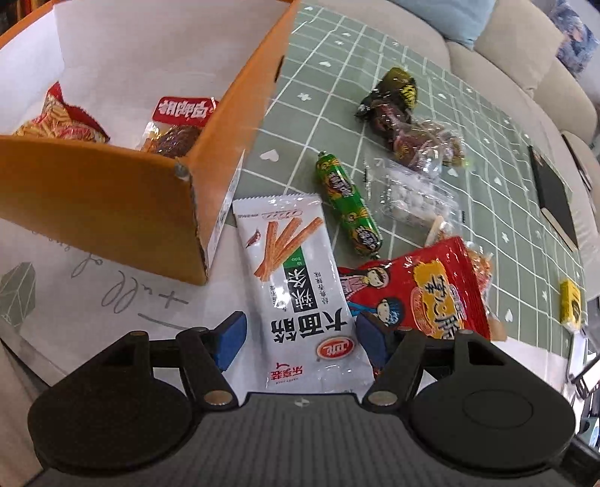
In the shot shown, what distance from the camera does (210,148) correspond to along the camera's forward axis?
0.261 ft

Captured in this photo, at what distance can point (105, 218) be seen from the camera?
0.317 ft

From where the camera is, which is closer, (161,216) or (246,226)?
(161,216)

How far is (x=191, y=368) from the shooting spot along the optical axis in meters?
0.072

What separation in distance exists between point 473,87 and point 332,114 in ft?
1.537

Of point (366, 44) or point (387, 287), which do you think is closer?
point (387, 287)

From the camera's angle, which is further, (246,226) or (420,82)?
(420,82)

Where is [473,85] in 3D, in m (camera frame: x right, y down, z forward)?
(0.399, -0.382, 0.472)

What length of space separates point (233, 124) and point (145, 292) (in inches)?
4.60

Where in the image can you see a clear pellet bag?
(413,199)

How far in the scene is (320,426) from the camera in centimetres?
5.1

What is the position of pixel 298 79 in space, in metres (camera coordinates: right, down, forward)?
(-0.003, -0.192, 0.274)

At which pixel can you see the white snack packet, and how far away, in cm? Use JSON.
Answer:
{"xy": [296, 289], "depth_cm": 16.4}

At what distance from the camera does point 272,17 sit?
175 mm

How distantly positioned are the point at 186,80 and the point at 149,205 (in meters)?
0.221

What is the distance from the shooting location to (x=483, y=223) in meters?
0.268

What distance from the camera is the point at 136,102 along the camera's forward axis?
0.204 metres

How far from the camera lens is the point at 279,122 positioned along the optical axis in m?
0.238

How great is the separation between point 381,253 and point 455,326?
0.265 ft
